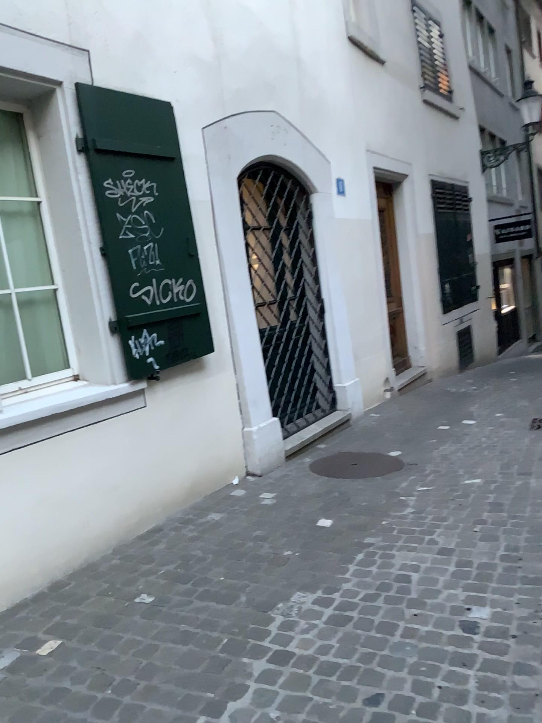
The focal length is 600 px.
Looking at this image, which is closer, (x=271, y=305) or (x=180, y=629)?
(x=180, y=629)

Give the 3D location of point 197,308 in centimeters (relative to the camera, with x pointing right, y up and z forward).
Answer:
(-48, 31, 402)

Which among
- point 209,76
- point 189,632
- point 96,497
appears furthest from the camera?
point 209,76

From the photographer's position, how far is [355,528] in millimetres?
3355

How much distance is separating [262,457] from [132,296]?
68.2 inches

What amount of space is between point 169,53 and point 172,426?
2448 millimetres

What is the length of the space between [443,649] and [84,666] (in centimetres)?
134

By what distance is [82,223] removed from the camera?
11.1 feet

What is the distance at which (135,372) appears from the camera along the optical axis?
11.8ft

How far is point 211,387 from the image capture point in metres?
4.25

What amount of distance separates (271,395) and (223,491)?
3.13ft

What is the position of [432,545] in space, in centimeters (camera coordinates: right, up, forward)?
(81, -96, 301)

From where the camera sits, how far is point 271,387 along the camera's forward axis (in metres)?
4.83

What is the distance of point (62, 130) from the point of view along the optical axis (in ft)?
10.9

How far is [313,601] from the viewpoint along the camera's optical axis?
258 cm

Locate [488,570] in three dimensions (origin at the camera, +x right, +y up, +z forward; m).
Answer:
(0.97, -0.96, 2.68)

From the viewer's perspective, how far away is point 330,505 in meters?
3.76

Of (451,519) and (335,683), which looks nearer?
(335,683)

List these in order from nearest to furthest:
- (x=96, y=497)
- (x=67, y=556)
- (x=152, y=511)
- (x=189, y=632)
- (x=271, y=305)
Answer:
(x=189, y=632), (x=67, y=556), (x=96, y=497), (x=152, y=511), (x=271, y=305)

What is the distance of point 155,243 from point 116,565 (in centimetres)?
188

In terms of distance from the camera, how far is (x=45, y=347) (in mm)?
3441

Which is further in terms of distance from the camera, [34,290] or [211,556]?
[34,290]

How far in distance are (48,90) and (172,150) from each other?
837mm
